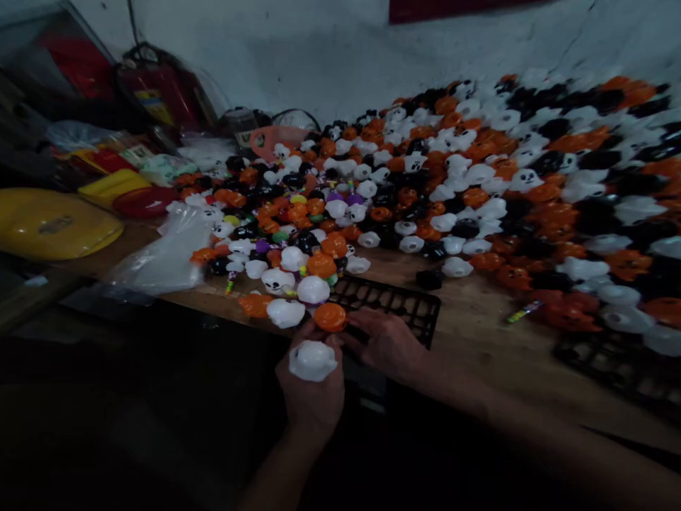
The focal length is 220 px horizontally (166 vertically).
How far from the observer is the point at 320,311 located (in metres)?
0.227

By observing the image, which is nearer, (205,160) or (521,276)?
(521,276)

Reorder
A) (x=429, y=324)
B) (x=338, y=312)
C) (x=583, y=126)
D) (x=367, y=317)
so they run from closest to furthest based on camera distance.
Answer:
(x=338, y=312)
(x=367, y=317)
(x=429, y=324)
(x=583, y=126)

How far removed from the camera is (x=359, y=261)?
1.216 ft

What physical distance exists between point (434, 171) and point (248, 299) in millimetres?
424

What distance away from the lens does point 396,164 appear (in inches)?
16.85

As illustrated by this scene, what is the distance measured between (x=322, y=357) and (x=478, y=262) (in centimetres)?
30.4

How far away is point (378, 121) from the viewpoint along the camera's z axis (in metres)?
0.545

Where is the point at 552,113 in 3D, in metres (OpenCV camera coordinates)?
(0.330, -0.296, 0.367)

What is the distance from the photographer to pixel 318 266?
0.269m

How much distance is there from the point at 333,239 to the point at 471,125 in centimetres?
39.2

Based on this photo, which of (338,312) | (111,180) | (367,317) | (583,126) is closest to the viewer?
(338,312)

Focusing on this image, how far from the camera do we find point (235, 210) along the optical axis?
0.466 metres

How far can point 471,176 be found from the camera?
0.379m

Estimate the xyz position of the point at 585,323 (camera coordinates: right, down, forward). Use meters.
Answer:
(0.286, 0.107, 0.281)

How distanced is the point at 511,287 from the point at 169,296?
1.813ft

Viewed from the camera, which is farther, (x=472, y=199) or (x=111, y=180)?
(x=111, y=180)

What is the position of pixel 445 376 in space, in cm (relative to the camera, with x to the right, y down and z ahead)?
(9.9, 15.4, 22.2)

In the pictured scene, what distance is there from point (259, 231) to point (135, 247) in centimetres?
37.4

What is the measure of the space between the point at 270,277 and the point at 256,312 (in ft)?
0.175

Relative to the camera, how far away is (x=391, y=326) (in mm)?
242

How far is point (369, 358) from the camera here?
0.242 metres

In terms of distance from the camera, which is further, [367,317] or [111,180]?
[111,180]
